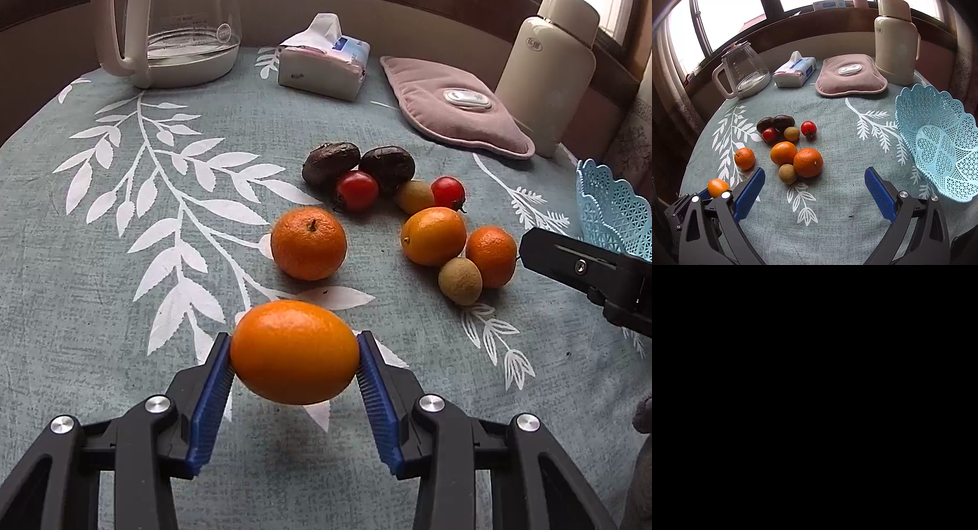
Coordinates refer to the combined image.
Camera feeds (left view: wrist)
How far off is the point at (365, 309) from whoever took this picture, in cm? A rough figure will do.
18 cm
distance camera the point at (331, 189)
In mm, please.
236 mm
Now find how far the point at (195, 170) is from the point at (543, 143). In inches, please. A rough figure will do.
17 in
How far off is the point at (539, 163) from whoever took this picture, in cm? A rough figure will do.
35 cm
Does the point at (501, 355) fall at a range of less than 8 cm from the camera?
no
